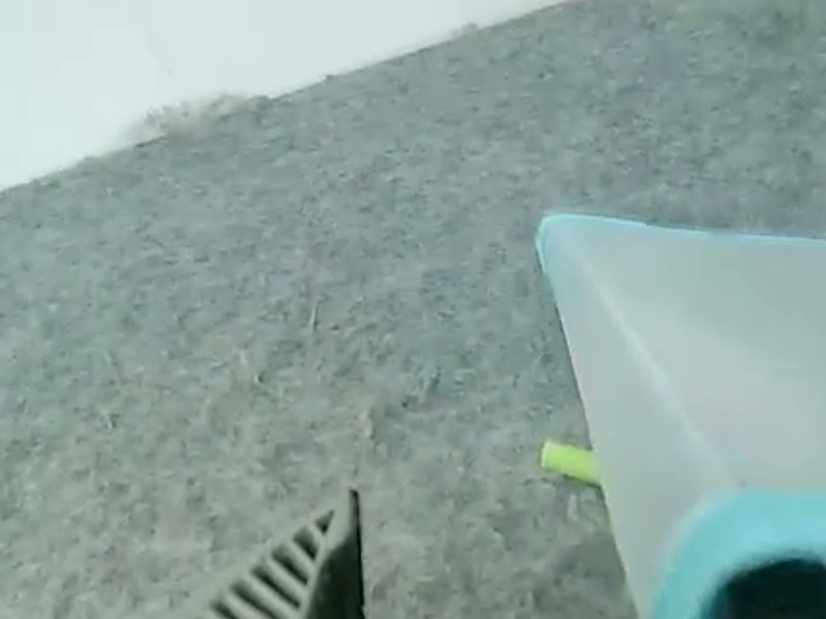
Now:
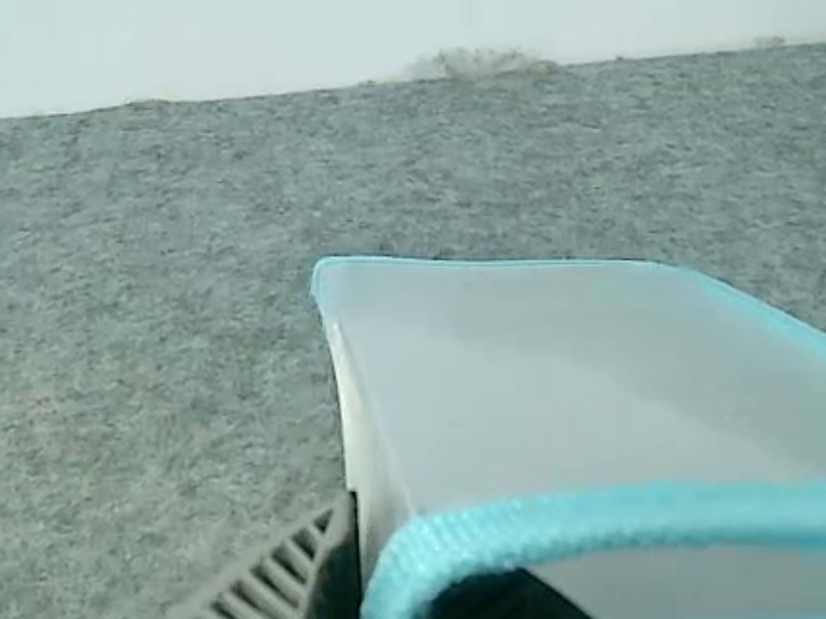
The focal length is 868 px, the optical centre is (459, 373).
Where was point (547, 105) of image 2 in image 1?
[267, 139]
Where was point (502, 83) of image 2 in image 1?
[221, 129]
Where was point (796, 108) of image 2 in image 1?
[496, 89]
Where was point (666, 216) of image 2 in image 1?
[394, 221]
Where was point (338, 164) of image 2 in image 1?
[69, 250]
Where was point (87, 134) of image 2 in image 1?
out of view
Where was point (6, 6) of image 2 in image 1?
out of view
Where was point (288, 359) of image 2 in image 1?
[48, 462]
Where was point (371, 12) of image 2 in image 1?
[70, 89]
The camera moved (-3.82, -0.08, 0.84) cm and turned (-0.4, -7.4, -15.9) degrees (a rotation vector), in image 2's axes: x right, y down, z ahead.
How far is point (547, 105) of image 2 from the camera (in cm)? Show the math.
Same point in image 1: (267, 139)
Lens distortion: small
With the camera's turn undone = (267, 139) rotated by (0.4, 7.4, 15.9) degrees = (451, 108)
Disparity in x = 451 - 547 = -96 px
Pixels from centre = 451 - 459 = -8 px
Depth = (focal length · move right - pixels from centre · move ahead) / disparity = (868 · (-3.82) - (-8) · 0.84) / (-96) = (-3315.76 - (-6.72)) / (-96) = -3309.04 / (-96) = 34.5 cm
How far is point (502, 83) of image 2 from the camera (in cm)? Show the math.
Same point in image 1: (221, 129)
Lens distortion: small
With the camera's turn undone = (221, 129) rotated by (0.4, 7.4, 15.9) degrees = (411, 88)
Disparity in x = 411 - 502 = -91 px
Pixels from centre = 411 - 459 = -48 px
Depth = (focal length · move right - pixels from centre · move ahead) / disparity = (868 · (-3.82) - (-48) · 0.84) / (-91) = (-3315.76 - (-40.32)) / (-91) = -3275.44 / (-91) = 36.0 cm
